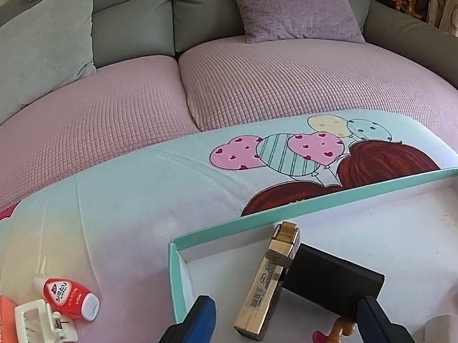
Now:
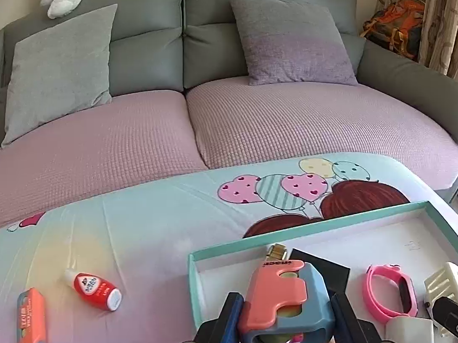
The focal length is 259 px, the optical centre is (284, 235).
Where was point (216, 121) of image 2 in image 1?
[209, 80]
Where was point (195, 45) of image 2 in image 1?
[185, 6]
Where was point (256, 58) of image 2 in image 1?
[253, 14]
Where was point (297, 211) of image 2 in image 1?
[309, 178]
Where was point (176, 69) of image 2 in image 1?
[166, 32]
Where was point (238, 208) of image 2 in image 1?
[234, 175]
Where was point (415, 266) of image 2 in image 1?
[452, 246]
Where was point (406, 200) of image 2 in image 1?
[436, 166]
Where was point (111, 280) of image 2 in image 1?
[84, 281]
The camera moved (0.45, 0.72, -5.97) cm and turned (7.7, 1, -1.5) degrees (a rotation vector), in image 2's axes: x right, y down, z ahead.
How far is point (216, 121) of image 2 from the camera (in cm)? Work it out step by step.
Match in image 1: (209, 80)
Lens distortion: too large to triangulate
Estimated depth ≈ 49.5 cm
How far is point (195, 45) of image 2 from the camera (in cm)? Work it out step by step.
Match in image 1: (185, 6)
Lens distortion: too large to triangulate
Estimated depth ≈ 65.5 cm
